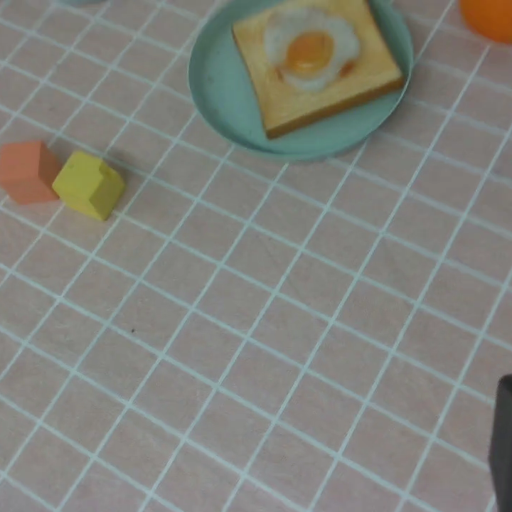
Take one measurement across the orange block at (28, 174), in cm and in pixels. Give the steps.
Physical size ≈ 4.9 cm
Edges: (25, 141), (31, 203)
Size in pixels = √((31 − 25)² + (203 − 141)²) = 62 px
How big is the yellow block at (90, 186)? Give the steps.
Physical size ≈ 4.7 cm
Edges: (62, 169), (116, 202)
Size in pixels = √((116 − 62)² + (202 − 169)²) = 63 px
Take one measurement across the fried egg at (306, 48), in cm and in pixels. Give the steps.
Physical size ≈ 8.0 cm
Edges: (264, 32), (353, 66)
Size in pixels = √((353 − 264)² + (66 − 32)²) = 95 px
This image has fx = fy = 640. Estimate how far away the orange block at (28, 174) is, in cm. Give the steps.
Depth = focal length × physical size ÷ size in pixels = 640 × 4.9 ÷ 62 = 50.6 cm
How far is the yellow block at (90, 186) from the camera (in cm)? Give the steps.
Depth = focal length × physical size ÷ size in pixels = 640 × 4.7 ÷ 63 = 47.7 cm
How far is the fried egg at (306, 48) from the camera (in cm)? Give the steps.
Depth = focal length × physical size ÷ size in pixels = 640 × 8.0 ÷ 95 = 53.9 cm
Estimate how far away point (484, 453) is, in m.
0.413
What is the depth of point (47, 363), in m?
0.475
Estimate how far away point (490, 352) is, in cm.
43.9
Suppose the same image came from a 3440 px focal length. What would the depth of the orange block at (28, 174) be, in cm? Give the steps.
Depth = focal length × physical size ÷ size in pixels = 3440 × 4.9 ÷ 62 = 271.9 cm
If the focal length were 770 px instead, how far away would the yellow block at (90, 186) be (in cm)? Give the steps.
Depth = focal length × physical size ÷ size in pixels = 770 × 4.7 ÷ 63 = 57.4 cm
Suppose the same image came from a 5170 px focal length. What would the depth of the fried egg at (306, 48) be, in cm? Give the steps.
Depth = focal length × physical size ÷ size in pixels = 5170 × 8.0 ÷ 95 = 435.4 cm
